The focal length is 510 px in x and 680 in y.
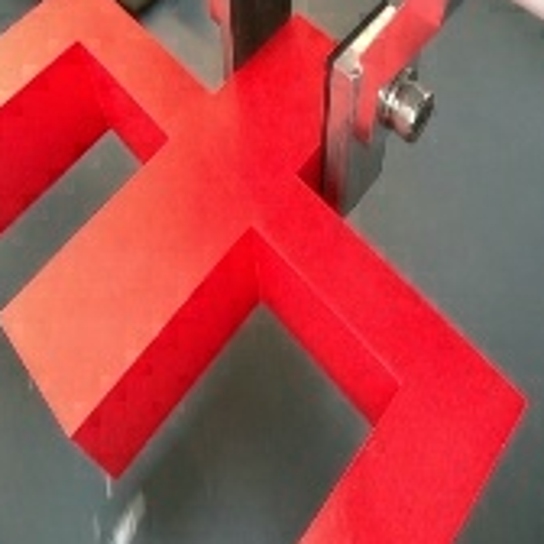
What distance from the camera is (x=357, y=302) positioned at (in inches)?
4.28

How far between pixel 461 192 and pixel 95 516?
0.614 feet

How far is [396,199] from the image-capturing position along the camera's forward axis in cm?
23.6

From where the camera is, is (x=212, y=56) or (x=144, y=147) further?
(x=212, y=56)

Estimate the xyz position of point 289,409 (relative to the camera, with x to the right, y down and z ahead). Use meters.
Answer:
(0.007, 0.040, 0.196)

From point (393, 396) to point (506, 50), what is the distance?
22.9 cm

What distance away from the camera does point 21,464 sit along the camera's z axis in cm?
18.9

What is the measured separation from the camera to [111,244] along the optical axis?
0.12 meters

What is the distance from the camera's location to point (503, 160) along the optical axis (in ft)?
0.80

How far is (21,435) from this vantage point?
0.635 ft

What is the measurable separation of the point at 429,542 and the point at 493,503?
10.8 centimetres

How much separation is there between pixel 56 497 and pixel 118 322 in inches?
3.96

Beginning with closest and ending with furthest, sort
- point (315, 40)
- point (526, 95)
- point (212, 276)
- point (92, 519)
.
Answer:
point (212, 276)
point (315, 40)
point (92, 519)
point (526, 95)

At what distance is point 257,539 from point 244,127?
0.357 ft

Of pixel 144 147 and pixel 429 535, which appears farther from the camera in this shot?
pixel 144 147

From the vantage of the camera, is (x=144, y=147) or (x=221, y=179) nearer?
(x=221, y=179)

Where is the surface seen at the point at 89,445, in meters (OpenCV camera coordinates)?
(-0.039, 0.028, 0.109)

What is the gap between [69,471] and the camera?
0.19m

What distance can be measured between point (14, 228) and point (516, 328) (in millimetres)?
224

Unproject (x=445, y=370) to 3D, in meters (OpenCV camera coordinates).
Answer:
(0.035, 0.015, 0.101)

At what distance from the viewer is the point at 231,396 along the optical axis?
199 mm

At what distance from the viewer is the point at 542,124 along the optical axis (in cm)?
25.3

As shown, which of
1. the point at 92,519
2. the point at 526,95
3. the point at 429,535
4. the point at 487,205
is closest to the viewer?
the point at 429,535
